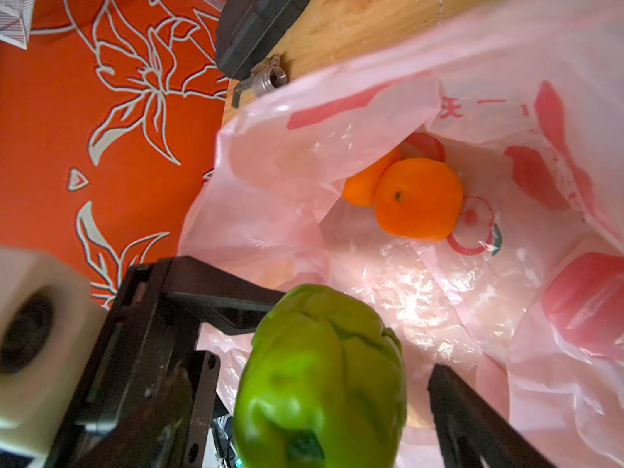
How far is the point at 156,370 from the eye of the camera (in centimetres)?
12.5

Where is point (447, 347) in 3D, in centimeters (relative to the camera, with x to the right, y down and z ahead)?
(12.1, 9.4, 25.1)

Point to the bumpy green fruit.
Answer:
(320, 380)

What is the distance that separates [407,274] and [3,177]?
72.5 cm

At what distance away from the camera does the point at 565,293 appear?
0.193 meters

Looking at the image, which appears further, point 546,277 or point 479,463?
point 546,277

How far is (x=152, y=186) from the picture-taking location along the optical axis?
0.672m

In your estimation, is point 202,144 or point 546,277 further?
point 202,144

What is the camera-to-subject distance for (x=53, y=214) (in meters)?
0.569

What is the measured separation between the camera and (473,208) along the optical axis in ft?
0.802

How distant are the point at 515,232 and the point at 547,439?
0.444ft

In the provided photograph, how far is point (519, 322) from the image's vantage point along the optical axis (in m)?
0.213

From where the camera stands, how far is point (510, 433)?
0.222 ft

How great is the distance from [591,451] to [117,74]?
86.2cm

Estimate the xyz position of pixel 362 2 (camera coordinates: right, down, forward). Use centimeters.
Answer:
(7.0, -29.9, 37.4)

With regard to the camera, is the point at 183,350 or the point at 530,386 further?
the point at 530,386

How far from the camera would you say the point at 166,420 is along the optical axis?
0.270ft

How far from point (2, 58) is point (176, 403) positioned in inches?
29.23
